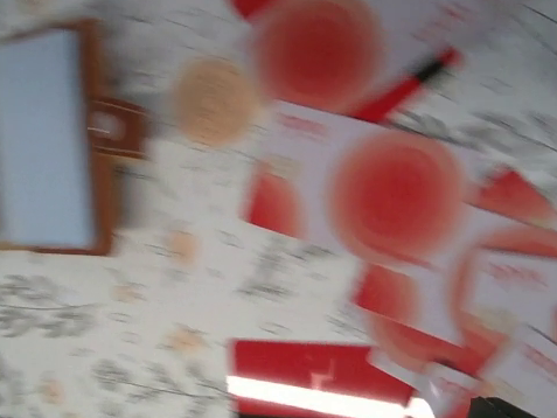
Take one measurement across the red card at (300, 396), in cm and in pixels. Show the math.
Actual size: about 8.0 cm
Opposite edges: (229, 390), (405, 405)
Size in the image = sqrt((405 - 229)^2 + (405 - 390)^2) = 177 px
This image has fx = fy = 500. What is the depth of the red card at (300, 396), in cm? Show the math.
Distance from the camera = focal length * actual size / size in the image = 500 * 8.0 / 177 = 22.6 cm
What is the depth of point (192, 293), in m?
0.240
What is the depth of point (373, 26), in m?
0.195
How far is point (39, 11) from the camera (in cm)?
24.3
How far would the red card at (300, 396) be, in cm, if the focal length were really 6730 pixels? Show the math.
Distance from the camera = focal length * actual size / size in the image = 6730 * 8.0 / 177 = 304.2 cm
